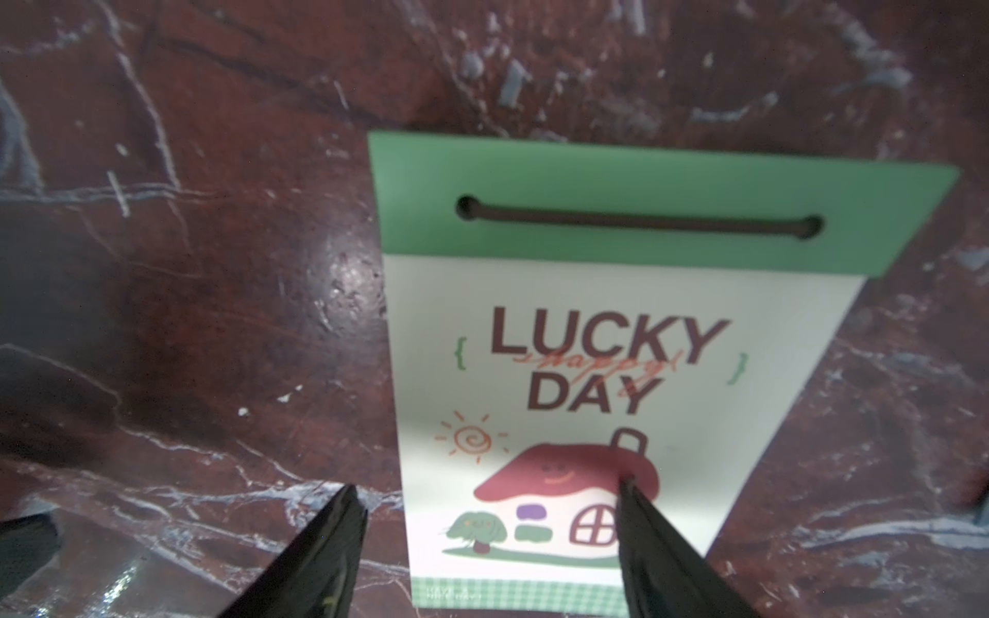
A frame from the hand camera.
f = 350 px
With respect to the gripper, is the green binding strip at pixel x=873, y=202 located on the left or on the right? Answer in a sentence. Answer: It's right for the green binding strip at pixel x=873, y=202.
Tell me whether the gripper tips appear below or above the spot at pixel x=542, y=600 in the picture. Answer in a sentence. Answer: The gripper tips appear above the spot at pixel x=542, y=600 in the picture.
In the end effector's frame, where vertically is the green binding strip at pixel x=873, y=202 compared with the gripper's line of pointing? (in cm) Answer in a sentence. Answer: Shift 7.3 centimetres up to line up.
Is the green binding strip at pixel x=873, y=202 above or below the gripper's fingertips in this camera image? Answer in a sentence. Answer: In the camera image, the green binding strip at pixel x=873, y=202 is above the gripper's fingertips.
